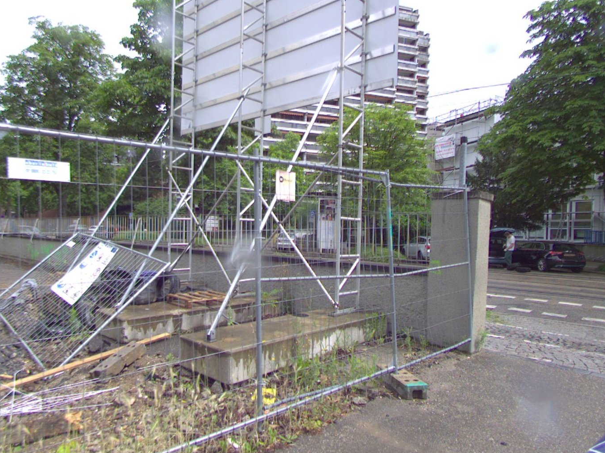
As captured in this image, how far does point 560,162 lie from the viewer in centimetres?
2466

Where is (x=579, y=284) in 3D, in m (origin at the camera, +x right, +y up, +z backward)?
(9.19, -1.87, -16.06)

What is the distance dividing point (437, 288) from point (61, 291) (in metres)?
5.31

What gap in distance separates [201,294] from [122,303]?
117cm

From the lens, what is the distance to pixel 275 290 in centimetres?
782

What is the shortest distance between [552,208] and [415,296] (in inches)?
1072

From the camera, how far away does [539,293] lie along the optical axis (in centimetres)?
1305

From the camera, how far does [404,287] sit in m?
6.35

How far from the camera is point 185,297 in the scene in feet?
20.5

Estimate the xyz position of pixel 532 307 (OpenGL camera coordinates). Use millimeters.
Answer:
(5295, -1833, -11030)

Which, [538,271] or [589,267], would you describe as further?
[589,267]

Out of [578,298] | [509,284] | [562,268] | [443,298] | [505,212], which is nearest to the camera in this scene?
[443,298]

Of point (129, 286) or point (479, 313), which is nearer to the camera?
point (129, 286)

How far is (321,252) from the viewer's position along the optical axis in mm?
7394

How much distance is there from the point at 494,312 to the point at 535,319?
2.40 ft

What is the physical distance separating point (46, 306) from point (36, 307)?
17 centimetres

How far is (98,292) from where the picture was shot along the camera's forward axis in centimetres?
641

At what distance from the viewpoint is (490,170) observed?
2926cm

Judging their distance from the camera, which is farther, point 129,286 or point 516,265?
point 516,265

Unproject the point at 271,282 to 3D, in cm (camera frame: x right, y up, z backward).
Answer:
(-58, -97, -794)

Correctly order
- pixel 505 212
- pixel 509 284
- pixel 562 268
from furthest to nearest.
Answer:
pixel 505 212
pixel 562 268
pixel 509 284

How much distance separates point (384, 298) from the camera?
654 cm

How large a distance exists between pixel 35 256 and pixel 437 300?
15.5m
